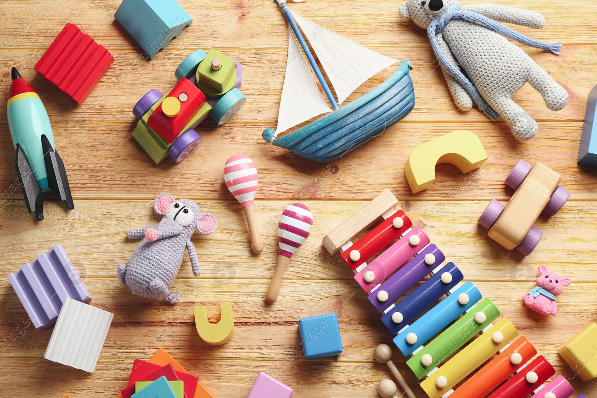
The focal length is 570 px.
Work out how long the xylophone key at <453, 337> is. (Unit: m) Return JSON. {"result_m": 0.105}
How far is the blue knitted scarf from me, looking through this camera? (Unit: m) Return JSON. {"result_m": 0.636}
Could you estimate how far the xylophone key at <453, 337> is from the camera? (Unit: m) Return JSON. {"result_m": 0.568}
